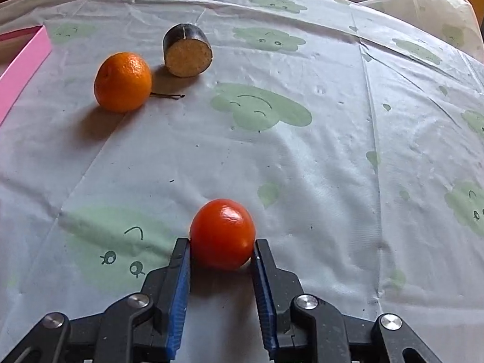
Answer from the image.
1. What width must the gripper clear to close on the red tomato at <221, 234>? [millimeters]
28
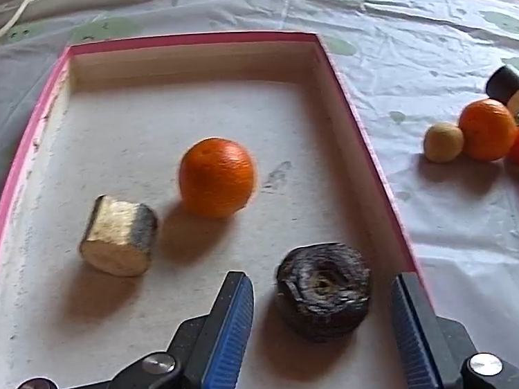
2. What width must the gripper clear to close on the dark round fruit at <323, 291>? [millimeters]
39
